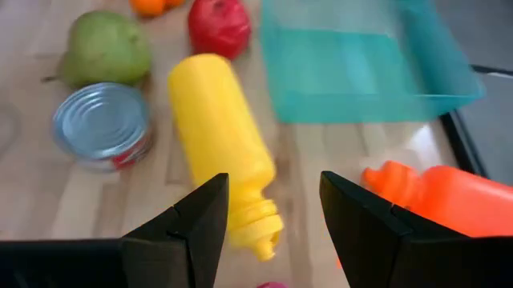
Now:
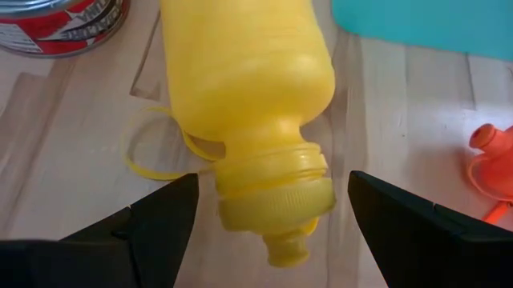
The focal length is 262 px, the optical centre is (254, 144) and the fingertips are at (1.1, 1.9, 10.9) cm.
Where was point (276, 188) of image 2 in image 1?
[254, 223]
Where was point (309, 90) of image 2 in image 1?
[261, 176]
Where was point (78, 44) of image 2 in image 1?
[133, 161]
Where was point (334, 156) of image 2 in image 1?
[287, 200]
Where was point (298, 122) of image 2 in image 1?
[260, 191]
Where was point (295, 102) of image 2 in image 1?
[255, 183]
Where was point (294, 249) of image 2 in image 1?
[267, 251]
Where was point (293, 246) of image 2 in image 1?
[266, 250]
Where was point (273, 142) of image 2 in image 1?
[248, 202]
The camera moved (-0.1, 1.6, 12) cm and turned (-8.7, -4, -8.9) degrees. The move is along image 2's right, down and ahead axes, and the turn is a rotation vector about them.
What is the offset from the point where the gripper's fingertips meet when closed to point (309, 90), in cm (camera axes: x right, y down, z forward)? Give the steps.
Same point in image 1: (261, 176)
Lens distortion: small
Without the rotation = (261, 176) rotated by (8.7, 4, 8.9) degrees = (277, 138)
Shift in y = 138 - 90 = 48 px
Pixels from centre = 138 - 144 = -6 px
Depth = (focal length * move down - pixels from centre * move ahead) / shift = (262 * 1.6 - (-6) * 12) / 48 = (419.2 - (-72)) / 48 = 491.2 / 48 = 10.2 cm
Right of the camera = (x - centre x) * depth / focal length = (309 - 254) * 10.2 / 262 = 2.1 cm
Down from the camera = (y - centre y) * depth / focal length = (90 - 144) * 10.2 / 262 = -2.1 cm
From the fingertips = (right, down, depth) - fingertips = (2.1, -2.1, 10.2) - (1.1, 1.9, 10.9) = (1.0, -4.0, -0.7) cm
Between the fingers? no
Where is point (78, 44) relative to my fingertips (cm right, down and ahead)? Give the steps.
Same point in image 1: (133, 161)
Lens distortion: small
Without the rotation = (133, 161) rotated by (8.7, 4, 8.9) degrees = (156, 104)
Shift in x = 156 - 78 = 78 px
Pixels from centre = 156 - 254 = -98 px
Depth = (focal length * move right - pixels from centre * move ahead) / shift = (262 * (-0.1) - (-98) * 12) / 78 = (-26.2 - (-1176)) / 78 = 1149.8 / 78 = 14.7 cm
Right of the camera ~ -10.0 cm
Down from the camera ~ -5.7 cm
From the fingertips = (right, down, depth) - fingertips = (-10.0, -5.7, 14.7) - (1.1, 1.9, 10.9) = (-11.1, -7.6, 3.8) cm
Between the fingers? no
